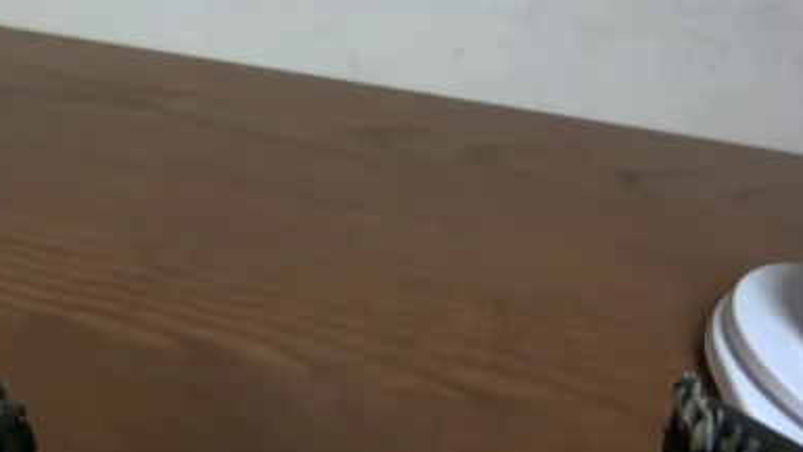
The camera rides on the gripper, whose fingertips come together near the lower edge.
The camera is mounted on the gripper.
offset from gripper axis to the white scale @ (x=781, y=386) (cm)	right 18.7 and down 13.3
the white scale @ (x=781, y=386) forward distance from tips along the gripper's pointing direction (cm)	15.6
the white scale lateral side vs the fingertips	right
